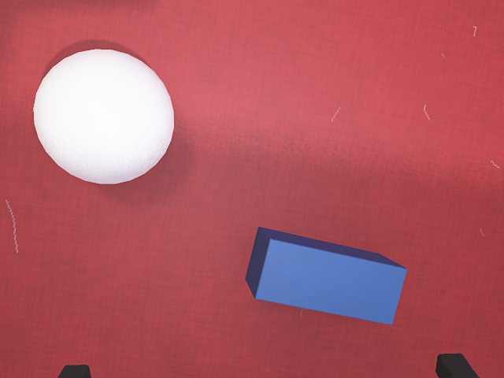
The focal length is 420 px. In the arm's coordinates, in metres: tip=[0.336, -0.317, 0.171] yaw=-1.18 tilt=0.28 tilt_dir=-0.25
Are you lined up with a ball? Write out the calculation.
Ball: at (103, 116)
Spot straight below the gripper: (226, 269)
Gap right in the image ≈ -0.048 m
Gap up in the image ≈ 0.077 m
Image right, in the arm's axes = (cos(yaw), sin(yaw)) = (cos(-1.18), sin(-1.18)) = (0.381, -0.925)
Image up, in the arm's axes = (-sin(yaw), cos(yaw)) = (0.925, 0.381)
Move = gap right · image right + gap up · image up = -0.048 · (0.381, -0.925) + 0.077 · (0.925, 0.381) = (0.053, 0.074) m
Target = tip + move = (0.336, -0.317) + (0.053, 0.074) = (0.389, -0.243) m
Length of the move = √(0.053² + 0.074²) = 0.091 m
Lined up (within 0.02 m)? 0.091 ≥ 0.02, so no
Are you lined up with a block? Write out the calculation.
Block: at (324, 276)
Spot straight below the gripper: (226, 269)
Gap right in the image ≈ 0.043 m
Gap up in the image ≈ 0.002 m
Image right, in the arm's axes = (cos(yaw), sin(yaw)) = (cos(-1.18), sin(-1.18)) = (0.381, -0.925)
Image up, in the arm's axes = (-sin(yaw), cos(yaw)) = (0.925, 0.381)
Move = gap right · image right + gap up · image up = 0.043 · (0.381, -0.925) + 0.002 · (0.925, 0.381) = (0.018, -0.039) m
Target = tip + move = (0.336, -0.317) + (0.018, -0.039) = (0.354, -0.356) m
Length of the move = √(0.018² + (-0.039)²) = 0.043 m
Lined up (within 0.02 m)? 0.043 ≥ 0.02, so no
